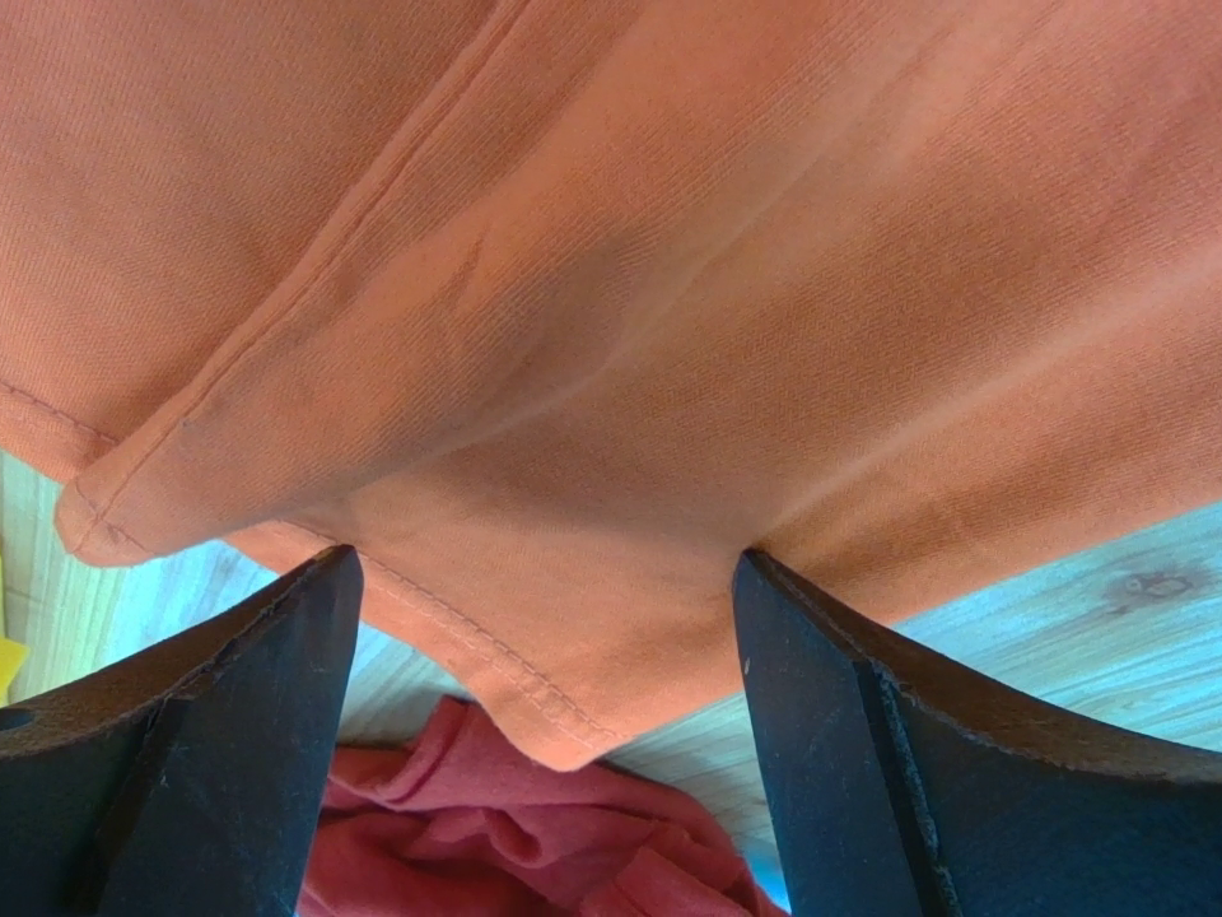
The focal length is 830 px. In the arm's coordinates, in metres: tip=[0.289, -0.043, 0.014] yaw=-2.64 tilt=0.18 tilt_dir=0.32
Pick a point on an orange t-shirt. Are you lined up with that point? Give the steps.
Orange t-shirt: pixel (679, 367)
Going straight down, the gripper lands at: (554, 548)
Gap right in the picture ≈ 0.017 m
Gap up in the picture ≈ 0.046 m
Picture right, in the arm's axes = (cos(yaw), sin(yaw)) = (cos(-2.64), sin(-2.64)) = (-0.877, -0.481)
Picture up, in the arm's axes = (-sin(yaw), cos(yaw)) = (0.481, -0.877)
Move = gap right × picture right + gap up × picture up = 0.017 × (-0.877, -0.481) + 0.046 × (0.481, -0.877) = (0.007, -0.049) m
Goal = tip + move = (0.289, -0.043) + (0.007, -0.049) = (0.296, -0.092) m
Length of the move = √(0.007² + (-0.049)²) = 0.049 m
Lined up (within 0.02 m)? 0.049 ≥ 0.02, so no
